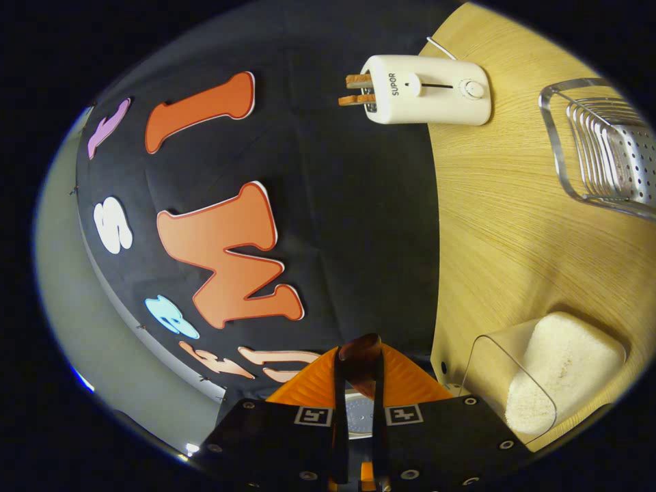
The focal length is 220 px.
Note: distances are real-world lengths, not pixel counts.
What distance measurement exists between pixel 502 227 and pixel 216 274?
592 millimetres

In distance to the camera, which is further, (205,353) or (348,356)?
(205,353)

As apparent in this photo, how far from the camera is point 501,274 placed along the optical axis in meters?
0.279

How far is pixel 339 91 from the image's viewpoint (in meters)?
0.335

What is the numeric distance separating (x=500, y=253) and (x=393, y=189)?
0.260 metres

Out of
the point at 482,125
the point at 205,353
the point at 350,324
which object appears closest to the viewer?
the point at 482,125

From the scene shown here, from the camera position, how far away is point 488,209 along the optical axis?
0.284 metres

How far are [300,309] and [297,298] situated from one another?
1.53 inches

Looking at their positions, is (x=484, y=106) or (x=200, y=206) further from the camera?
(x=200, y=206)

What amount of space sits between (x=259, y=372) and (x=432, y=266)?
2.463ft

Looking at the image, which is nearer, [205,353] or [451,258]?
[451,258]

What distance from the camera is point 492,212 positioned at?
0.275 meters

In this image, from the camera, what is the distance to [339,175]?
0.410 m

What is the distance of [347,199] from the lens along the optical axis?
0.430 m

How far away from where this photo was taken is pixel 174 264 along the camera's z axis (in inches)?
18.93

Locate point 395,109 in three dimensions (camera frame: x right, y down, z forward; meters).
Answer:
(0.069, -0.176, 0.193)

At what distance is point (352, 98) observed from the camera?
0.247m

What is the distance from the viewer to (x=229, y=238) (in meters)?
0.442

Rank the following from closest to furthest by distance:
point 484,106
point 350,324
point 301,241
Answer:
point 484,106 < point 301,241 < point 350,324

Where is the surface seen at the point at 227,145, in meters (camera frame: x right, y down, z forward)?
(-0.210, -0.228, 0.368)

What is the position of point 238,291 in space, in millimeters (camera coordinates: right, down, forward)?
(-223, 123, 496)

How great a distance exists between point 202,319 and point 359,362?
0.626m

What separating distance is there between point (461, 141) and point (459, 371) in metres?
0.647
